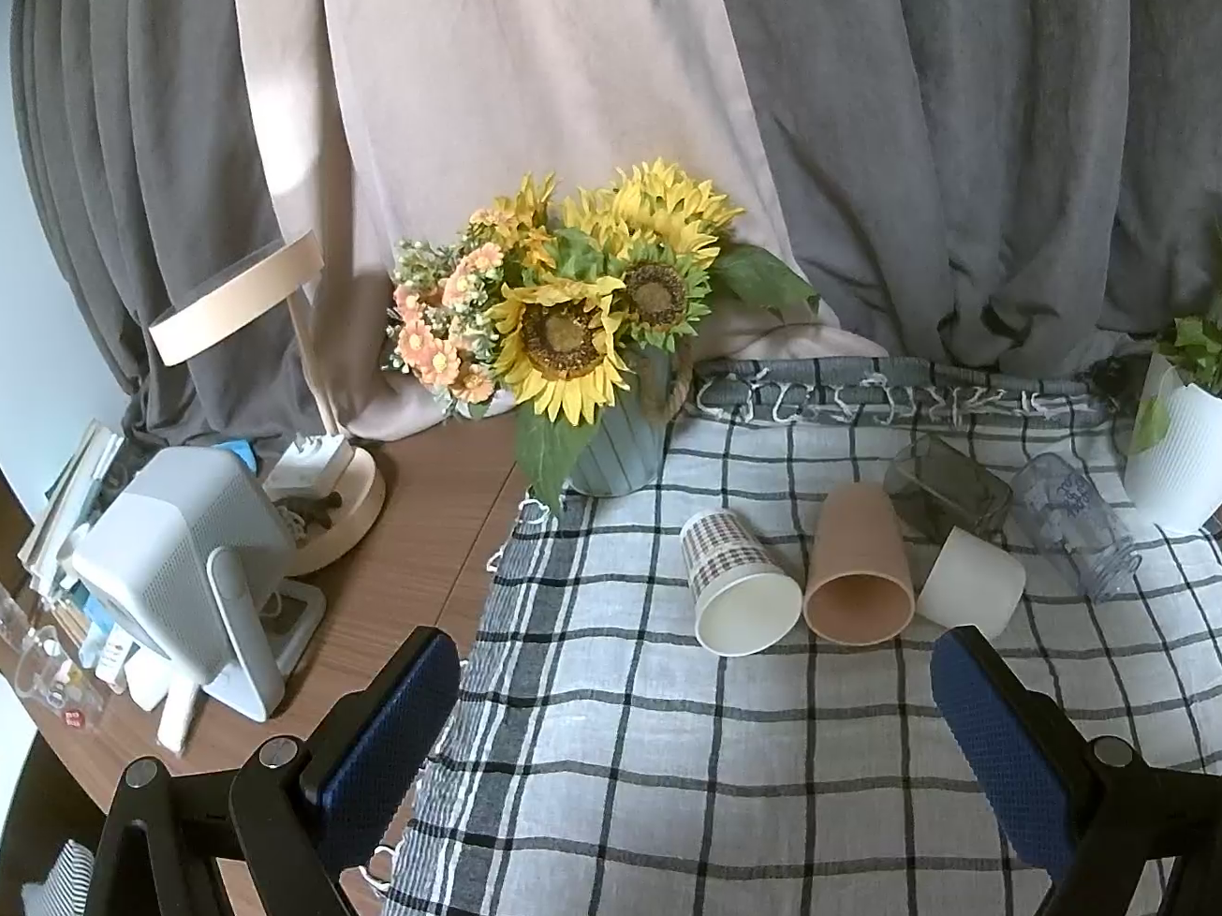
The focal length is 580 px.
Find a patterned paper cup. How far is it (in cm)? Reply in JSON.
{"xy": [733, 586], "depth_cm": 35.2}
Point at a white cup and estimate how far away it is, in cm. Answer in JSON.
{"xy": [974, 579], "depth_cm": 34.5}
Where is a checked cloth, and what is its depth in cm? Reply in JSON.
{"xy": [701, 817], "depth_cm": 29.7}
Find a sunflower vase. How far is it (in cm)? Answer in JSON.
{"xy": [607, 356], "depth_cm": 33.8}
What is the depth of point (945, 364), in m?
0.56
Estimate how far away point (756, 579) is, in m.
0.35
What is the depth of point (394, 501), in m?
0.55
